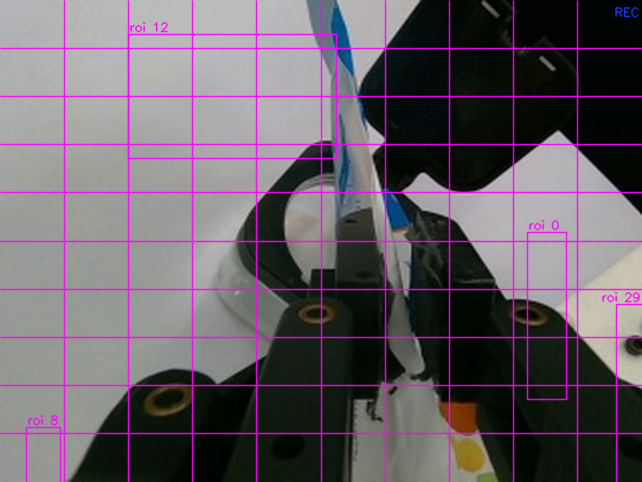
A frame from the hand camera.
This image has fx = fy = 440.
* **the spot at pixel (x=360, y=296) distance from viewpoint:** 8.0 cm.
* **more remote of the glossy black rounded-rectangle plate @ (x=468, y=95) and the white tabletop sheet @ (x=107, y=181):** The white tabletop sheet.
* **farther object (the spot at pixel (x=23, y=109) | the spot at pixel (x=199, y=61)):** The spot at pixel (x=199, y=61).
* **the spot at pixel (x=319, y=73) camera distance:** 32.4 cm.
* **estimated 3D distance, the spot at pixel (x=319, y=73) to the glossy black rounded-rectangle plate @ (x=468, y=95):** 17.4 cm.
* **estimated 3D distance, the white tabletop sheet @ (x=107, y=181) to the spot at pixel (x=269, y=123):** 10.6 cm.
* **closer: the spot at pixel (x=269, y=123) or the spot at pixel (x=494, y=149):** The spot at pixel (x=494, y=149).
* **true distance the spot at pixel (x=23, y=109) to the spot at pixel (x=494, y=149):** 23.8 cm.
